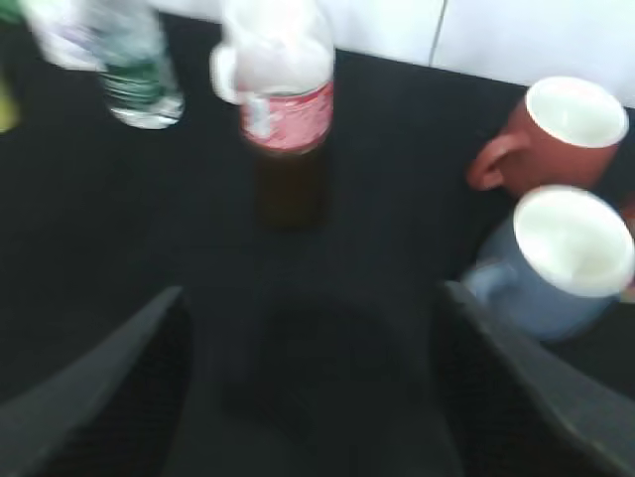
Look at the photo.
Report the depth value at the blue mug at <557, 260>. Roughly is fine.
Approx. 29 centimeters.
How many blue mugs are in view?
One
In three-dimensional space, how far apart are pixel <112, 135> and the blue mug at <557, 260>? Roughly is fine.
Approx. 36 centimeters.
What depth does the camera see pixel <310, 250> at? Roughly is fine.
Approx. 37 centimeters.
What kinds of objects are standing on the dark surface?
Mugs and bottles
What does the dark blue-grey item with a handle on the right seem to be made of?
Ceramic
